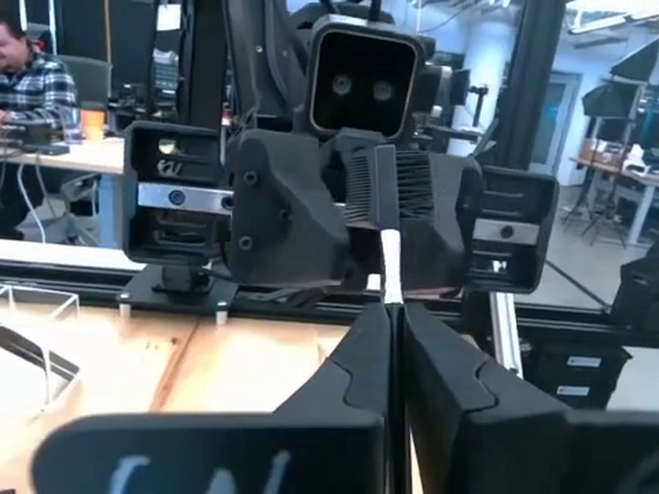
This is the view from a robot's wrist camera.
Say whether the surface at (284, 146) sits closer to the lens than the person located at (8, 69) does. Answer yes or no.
yes

